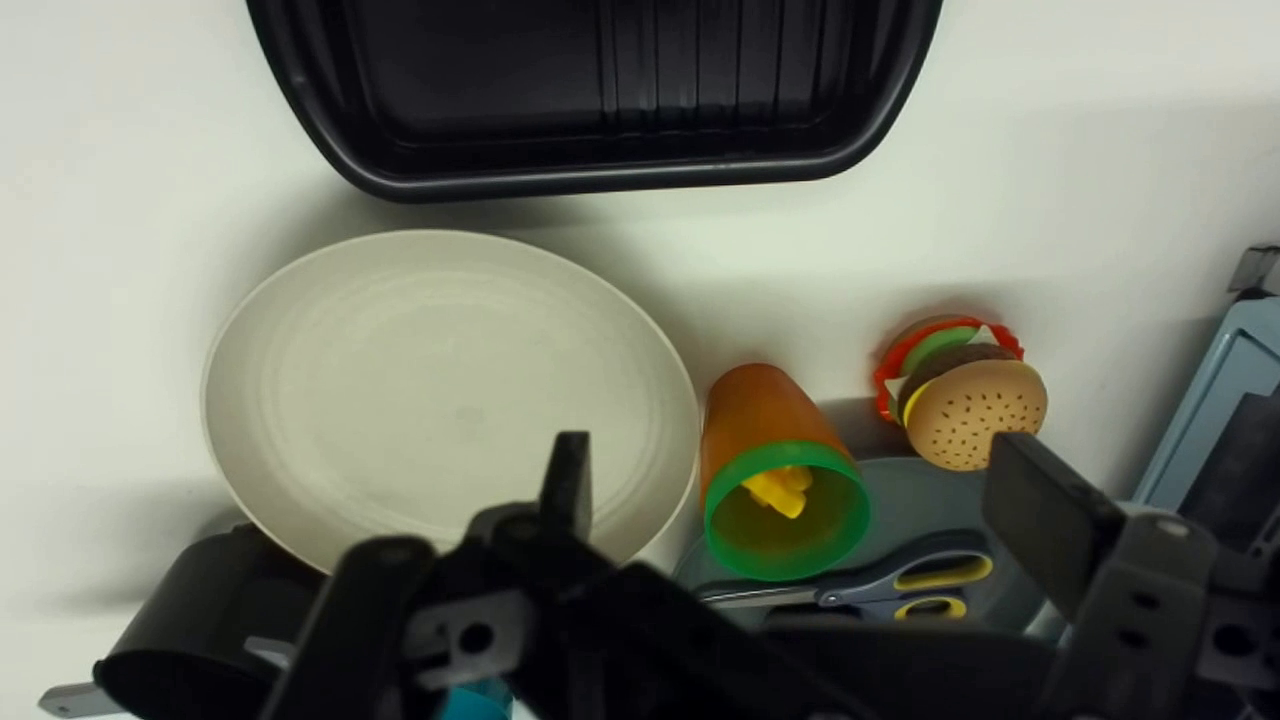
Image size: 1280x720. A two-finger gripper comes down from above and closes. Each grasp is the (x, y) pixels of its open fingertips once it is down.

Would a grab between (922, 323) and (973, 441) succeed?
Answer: Yes

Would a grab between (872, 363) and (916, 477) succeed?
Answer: No

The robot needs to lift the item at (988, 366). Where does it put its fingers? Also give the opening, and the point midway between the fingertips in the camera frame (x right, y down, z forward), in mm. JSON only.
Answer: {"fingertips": [[889, 439], [1048, 361]], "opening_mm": 87, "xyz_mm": [169, 22, 384]}

